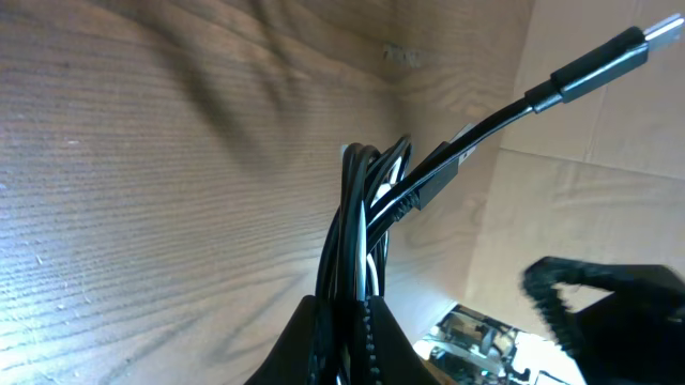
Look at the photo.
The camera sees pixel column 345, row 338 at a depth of 9 cm.
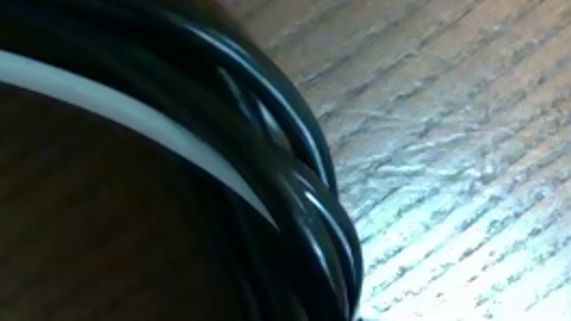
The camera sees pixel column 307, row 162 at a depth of 9 cm.
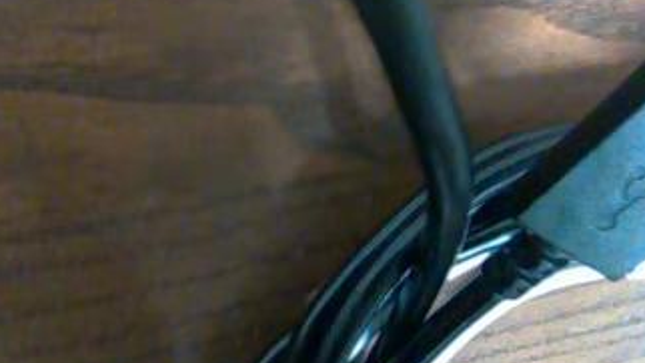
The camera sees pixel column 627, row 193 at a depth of 8 cm.
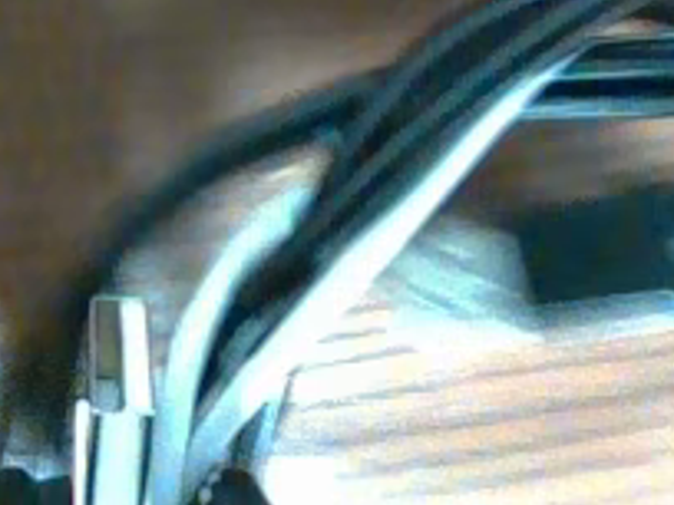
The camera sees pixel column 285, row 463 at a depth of 14 cm.
